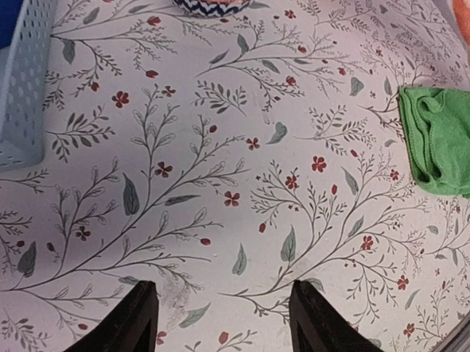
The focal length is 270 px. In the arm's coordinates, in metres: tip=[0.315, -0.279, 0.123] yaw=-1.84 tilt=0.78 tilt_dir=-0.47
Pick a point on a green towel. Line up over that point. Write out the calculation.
Green towel: at (440, 117)
Going straight down, the gripper lands at: (195, 267)
Offset right in the picture ≈ 0.311 m
Offset up in the picture ≈ 0.156 m
Picture right, in the arm's axes = (cos(yaw), sin(yaw)) = (cos(-1.84), sin(-1.84)) = (-0.266, -0.964)
Picture up, in the arm's axes = (-sin(yaw), cos(yaw)) = (0.964, -0.266)
Move = offset right × picture right + offset up × picture up = 0.311 × (-0.266, -0.964) + 0.156 × (0.964, -0.266) = (0.068, -0.341) m
New position = tip + move = (0.315, -0.279) + (0.068, -0.341) = (0.383, -0.620) m
Distance to move = √(0.068² + (-0.341)²) = 0.348 m
Lined up already (within 0.02 m)? 0.348 ≥ 0.02, so no
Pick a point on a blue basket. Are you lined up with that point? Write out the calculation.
Blue basket: at (11, 141)
Going straight down, the gripper lands at: (195, 267)
Offset right in the picture ≈ -0.135 m
Offset up in the picture ≈ 0.076 m
Picture right, in the arm's axes = (cos(yaw), sin(yaw)) = (cos(-1.84), sin(-1.84)) = (-0.266, -0.964)
Picture up, in the arm's axes = (-sin(yaw), cos(yaw)) = (0.964, -0.266)
Move = offset right × picture right + offset up × picture up = -0.135 × (-0.266, -0.964) + 0.076 × (0.964, -0.266) = (0.109, 0.110) m
New position = tip + move = (0.315, -0.279) + (0.109, 0.110) = (0.424, -0.169) m
Distance to move = √(0.109² + 0.110²) = 0.155 m
Lined up (within 0.02 m)? 0.155 ≥ 0.02, so no
